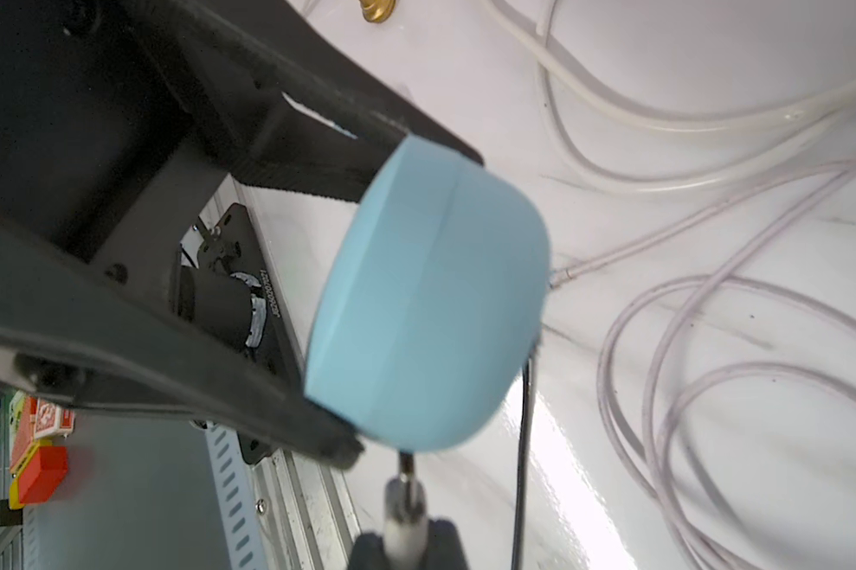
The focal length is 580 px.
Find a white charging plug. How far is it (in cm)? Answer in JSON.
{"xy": [405, 501], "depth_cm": 8.6}
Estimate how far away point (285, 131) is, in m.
0.137
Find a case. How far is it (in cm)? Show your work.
Position in the image: (429, 297)
Edges: (373, 438), (491, 173)
Apparent size = √((491 - 373)² + (438 - 173)²) = 290 px
Physical size ≈ 3.7 cm
Distance = focal length · physical size / apparent size = 580 · 3.7 / 290 = 7.4 cm
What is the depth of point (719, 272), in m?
0.240
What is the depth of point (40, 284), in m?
0.080
